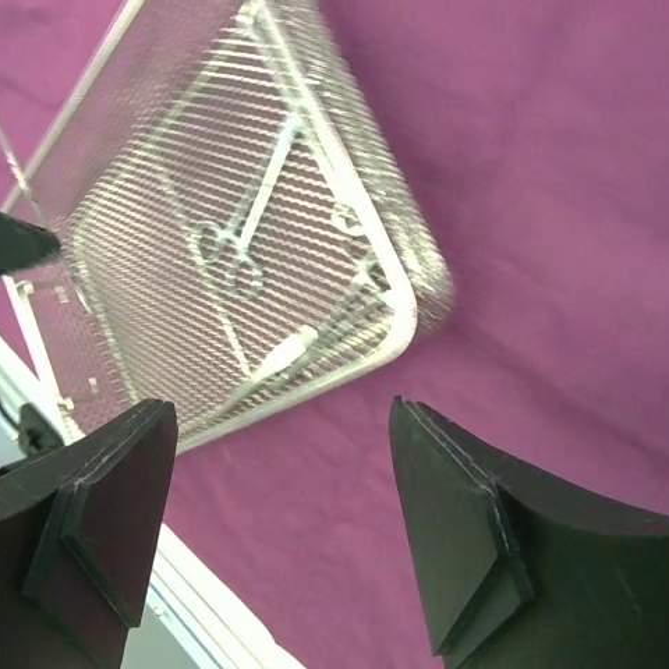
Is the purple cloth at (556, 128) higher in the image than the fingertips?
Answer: yes
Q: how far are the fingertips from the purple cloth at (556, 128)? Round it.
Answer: around 19 centimetres
